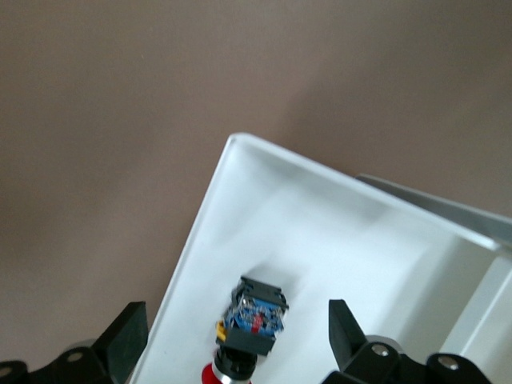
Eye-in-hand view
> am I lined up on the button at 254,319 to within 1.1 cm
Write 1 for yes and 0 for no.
0
